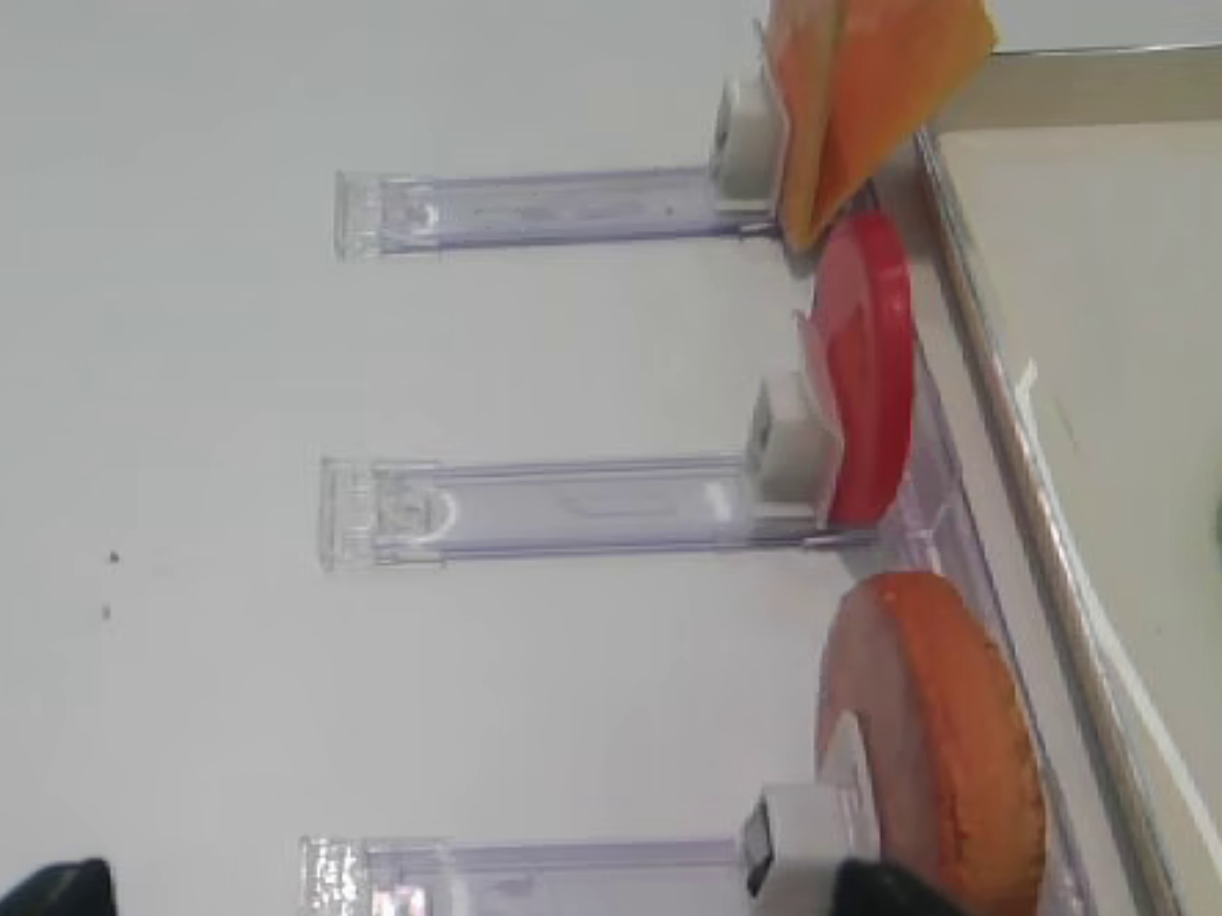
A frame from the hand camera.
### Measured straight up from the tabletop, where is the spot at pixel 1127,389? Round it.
It's 0.00 m up.

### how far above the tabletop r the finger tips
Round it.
I'd estimate 0.20 m.

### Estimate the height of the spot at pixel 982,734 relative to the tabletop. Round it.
It's 0.09 m up.

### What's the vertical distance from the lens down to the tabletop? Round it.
It's 0.31 m up.

